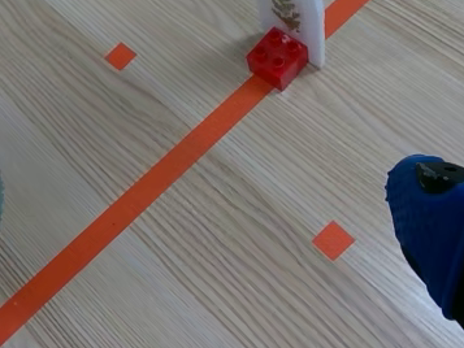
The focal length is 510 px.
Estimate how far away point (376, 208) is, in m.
0.335
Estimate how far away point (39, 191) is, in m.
0.365
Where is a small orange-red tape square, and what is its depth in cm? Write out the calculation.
Position in the image: (333, 240)
Edge pixels: (322, 229), (344, 251)
Span in the image = √((344 - 322)² + (251 - 229)²) = 31 px
Physical span ≈ 2.0 cm
Distance = focal length · physical span / span in the image = 510 · 2.0 / 31 = 32.9 cm
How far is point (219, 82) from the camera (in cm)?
38.7
